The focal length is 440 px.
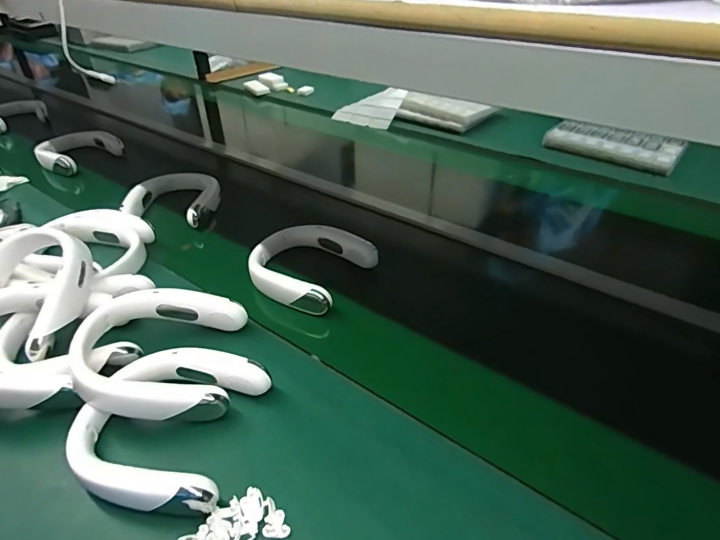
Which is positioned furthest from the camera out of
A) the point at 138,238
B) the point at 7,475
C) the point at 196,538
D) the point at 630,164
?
the point at 630,164

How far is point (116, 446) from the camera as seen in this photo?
552mm

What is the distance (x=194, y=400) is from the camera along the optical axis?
0.55 metres

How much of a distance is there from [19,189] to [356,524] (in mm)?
1180

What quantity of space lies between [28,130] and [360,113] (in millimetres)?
1189

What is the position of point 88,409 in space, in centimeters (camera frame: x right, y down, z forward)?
(-33.7, 17.3, 54.6)

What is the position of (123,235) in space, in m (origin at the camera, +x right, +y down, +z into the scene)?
(-0.485, -0.071, 0.900)

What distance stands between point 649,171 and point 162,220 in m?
1.25

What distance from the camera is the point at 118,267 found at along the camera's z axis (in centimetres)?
79.6

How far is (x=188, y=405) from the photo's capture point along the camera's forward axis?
543 mm

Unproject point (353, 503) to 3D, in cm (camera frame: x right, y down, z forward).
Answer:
(-0.7, 25.9, 48.8)

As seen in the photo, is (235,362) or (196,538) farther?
(235,362)

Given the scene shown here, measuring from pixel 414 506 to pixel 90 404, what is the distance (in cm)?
41.0

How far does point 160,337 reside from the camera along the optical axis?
0.70 m

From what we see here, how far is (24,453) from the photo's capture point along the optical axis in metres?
0.53

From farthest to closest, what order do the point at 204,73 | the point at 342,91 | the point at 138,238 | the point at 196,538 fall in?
the point at 204,73
the point at 342,91
the point at 138,238
the point at 196,538

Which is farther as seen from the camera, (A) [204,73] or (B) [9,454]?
(A) [204,73]

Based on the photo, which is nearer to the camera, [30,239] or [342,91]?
[30,239]

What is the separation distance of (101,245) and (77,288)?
282mm

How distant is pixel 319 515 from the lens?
48.3cm

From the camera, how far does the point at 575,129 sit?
134.9cm

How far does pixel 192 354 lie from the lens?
0.62m

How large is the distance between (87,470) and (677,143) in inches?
58.85
